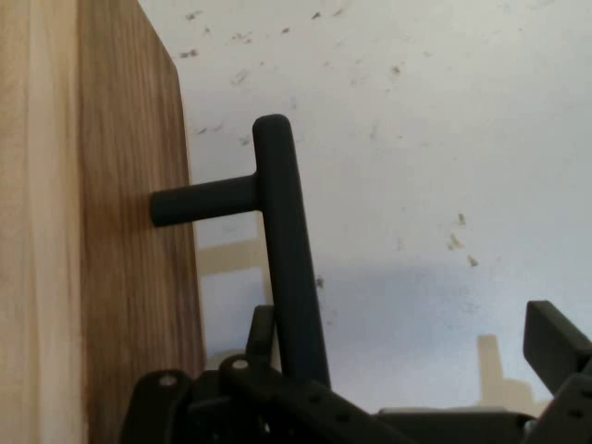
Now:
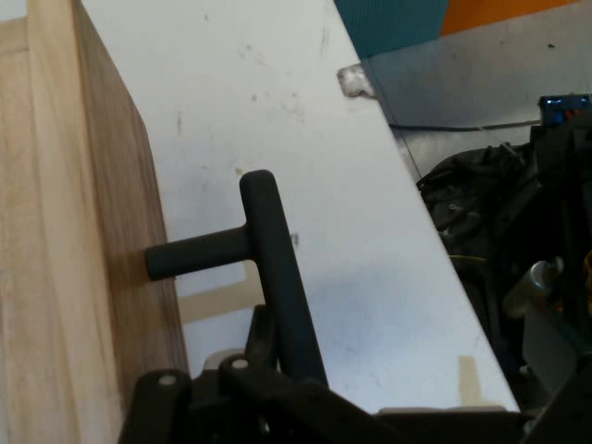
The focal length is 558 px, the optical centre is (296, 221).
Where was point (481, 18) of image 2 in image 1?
out of view
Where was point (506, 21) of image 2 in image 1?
out of view
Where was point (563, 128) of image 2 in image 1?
out of view
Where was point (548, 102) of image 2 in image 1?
out of view
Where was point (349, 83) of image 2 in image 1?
out of view
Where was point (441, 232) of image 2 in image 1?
out of view
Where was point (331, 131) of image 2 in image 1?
out of view
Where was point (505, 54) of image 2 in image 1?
out of view
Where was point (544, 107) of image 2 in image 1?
out of view
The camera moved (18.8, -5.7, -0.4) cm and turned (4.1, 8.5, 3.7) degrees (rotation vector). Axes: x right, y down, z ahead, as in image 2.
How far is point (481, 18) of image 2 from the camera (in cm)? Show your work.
Match in image 1: out of view, so can't triangulate
Estimated depth ~ 99.4 cm
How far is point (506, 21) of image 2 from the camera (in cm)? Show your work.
Match in image 1: out of view, so can't triangulate
Estimated depth ~ 102.0 cm
